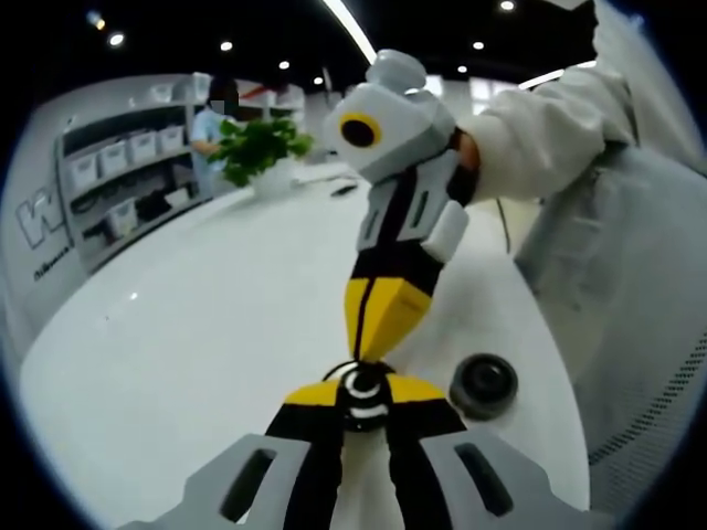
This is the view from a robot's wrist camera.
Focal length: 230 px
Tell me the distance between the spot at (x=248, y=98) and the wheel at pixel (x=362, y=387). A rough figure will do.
164 inches
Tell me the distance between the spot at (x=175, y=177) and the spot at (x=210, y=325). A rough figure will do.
113 inches
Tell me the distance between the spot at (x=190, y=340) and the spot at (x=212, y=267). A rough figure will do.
7 inches
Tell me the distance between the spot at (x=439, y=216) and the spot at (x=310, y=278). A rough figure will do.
7 inches
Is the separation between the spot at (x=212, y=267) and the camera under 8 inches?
no
